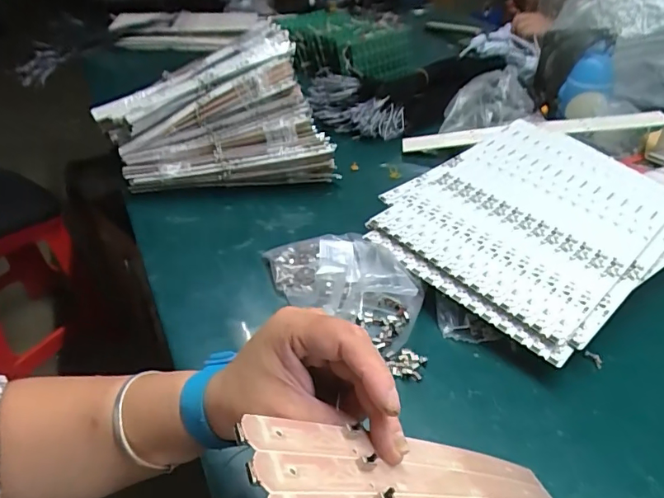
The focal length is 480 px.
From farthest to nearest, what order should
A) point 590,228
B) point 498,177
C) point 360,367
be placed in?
point 498,177, point 590,228, point 360,367

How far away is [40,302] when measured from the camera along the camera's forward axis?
5.165 feet

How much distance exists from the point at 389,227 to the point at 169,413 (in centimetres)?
34.0

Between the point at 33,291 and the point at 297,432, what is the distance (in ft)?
5.466

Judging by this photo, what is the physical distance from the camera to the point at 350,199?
729 millimetres

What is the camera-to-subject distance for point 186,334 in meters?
0.484

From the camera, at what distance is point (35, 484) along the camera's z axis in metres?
0.324

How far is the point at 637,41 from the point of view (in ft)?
3.448

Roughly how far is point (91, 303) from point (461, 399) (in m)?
1.337

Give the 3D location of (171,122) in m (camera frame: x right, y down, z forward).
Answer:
(-0.262, -0.207, 0.783)

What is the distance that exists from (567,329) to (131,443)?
0.386 m

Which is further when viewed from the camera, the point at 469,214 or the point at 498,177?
the point at 498,177

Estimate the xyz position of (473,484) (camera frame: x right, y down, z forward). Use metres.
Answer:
(0.081, 0.134, 0.272)

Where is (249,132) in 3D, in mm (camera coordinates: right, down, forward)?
(-133, -188, 770)

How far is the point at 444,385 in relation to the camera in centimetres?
44.0

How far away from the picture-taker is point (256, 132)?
0.770 m

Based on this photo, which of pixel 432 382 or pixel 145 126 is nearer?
pixel 432 382

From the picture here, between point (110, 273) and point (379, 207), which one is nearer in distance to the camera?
point (379, 207)

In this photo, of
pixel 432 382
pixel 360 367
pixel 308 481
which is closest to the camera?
pixel 308 481

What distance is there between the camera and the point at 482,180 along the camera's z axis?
64.1 centimetres

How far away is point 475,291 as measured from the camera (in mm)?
491

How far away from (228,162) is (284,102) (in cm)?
15.8

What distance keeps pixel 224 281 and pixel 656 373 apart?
1.468 feet
